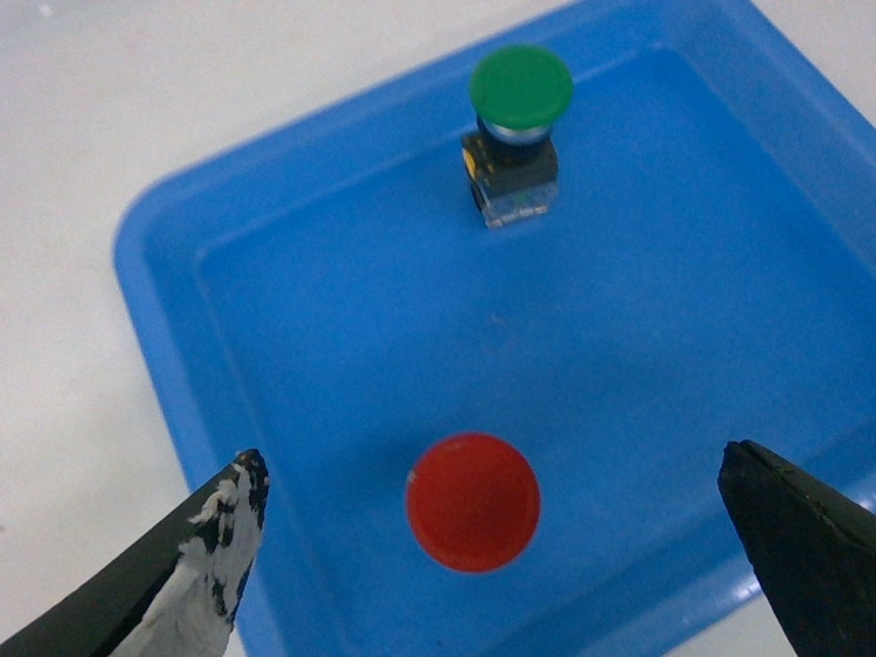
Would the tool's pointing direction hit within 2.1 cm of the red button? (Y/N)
N.

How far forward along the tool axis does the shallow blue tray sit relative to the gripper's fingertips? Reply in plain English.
That'd be 15.5 cm.

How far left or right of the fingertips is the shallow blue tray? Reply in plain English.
5.8 cm to the left.

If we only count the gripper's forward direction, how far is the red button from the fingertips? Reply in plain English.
That'd be 3.8 cm.

